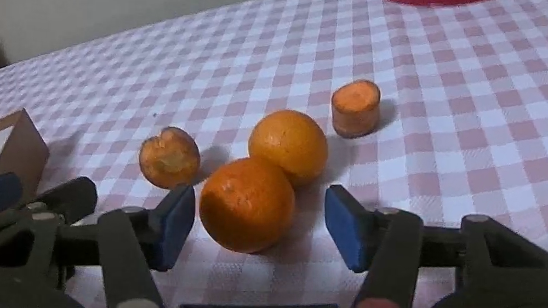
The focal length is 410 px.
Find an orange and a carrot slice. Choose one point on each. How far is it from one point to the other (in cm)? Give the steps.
Orange: pixel (246, 203), depth ~ 15.4 cm
Carrot slice: pixel (355, 101), depth ~ 21.2 cm
Difference in the image plane ~ 6.8 cm
Depth difference = 21.2 - 15.4 = 5.8 cm
Distance = sqrt(difference in the image plane**2 + depth difference**2) = sqrt(6.8**2 + 5.8**2) = 8.9 cm
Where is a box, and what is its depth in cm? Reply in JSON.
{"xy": [9, 143], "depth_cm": 25.3}
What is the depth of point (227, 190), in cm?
15.7
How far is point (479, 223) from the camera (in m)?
0.086
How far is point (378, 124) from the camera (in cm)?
22.4
